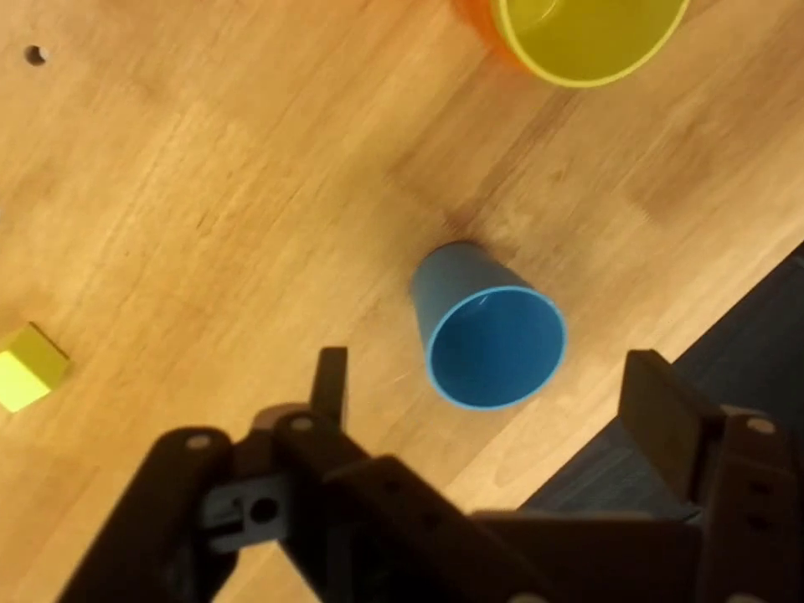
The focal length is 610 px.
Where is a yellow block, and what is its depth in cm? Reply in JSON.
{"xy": [20, 368], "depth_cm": 34.7}
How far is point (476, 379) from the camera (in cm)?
35.8
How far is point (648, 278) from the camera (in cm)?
42.1
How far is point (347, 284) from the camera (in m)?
0.386
